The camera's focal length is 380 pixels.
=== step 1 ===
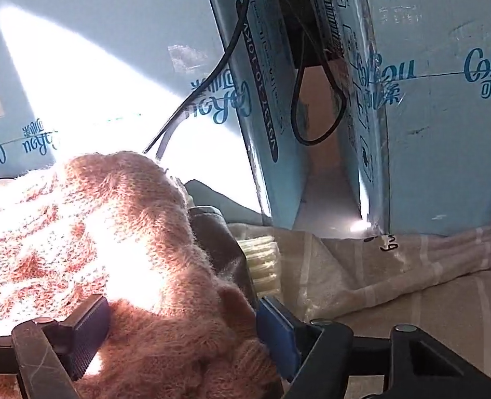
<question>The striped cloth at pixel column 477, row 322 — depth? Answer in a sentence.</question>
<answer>Its depth is about 19.1 centimetres.</answer>
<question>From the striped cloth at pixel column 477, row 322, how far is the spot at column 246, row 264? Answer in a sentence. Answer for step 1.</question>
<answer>It's about 14.4 centimetres.</answer>
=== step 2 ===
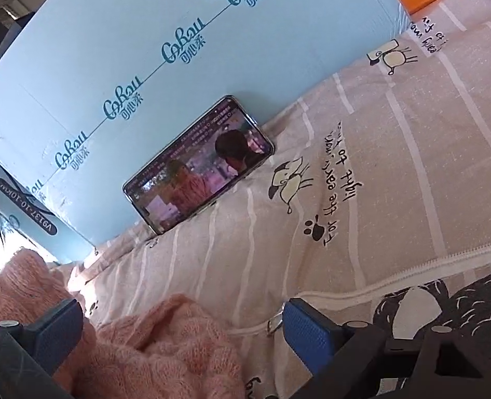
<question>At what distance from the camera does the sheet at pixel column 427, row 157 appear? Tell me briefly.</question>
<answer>Somewhere near 20.2 centimetres.</answer>
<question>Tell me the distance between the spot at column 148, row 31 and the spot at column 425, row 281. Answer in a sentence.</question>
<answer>That's roughly 32.8 centimetres.</answer>
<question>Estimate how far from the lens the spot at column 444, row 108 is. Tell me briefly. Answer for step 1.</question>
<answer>Around 20.2 centimetres.</answer>
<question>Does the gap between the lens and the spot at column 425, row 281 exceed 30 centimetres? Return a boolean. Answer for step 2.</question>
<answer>False</answer>
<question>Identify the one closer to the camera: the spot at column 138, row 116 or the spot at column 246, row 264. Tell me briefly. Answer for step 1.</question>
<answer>Looks like the spot at column 246, row 264.</answer>
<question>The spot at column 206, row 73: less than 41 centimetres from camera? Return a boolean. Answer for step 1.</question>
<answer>True</answer>
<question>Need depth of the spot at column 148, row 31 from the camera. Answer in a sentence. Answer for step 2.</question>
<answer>It's 34.9 centimetres away.</answer>
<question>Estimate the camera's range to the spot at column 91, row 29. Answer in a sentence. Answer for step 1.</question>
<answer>The camera is 22.7 centimetres from the spot at column 91, row 29.</answer>
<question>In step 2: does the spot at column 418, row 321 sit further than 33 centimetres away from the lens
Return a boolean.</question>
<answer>False</answer>
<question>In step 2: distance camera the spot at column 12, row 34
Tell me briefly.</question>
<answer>36.9 centimetres.</answer>
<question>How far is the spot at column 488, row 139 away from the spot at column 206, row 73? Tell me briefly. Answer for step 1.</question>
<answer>approx 18.2 centimetres</answer>
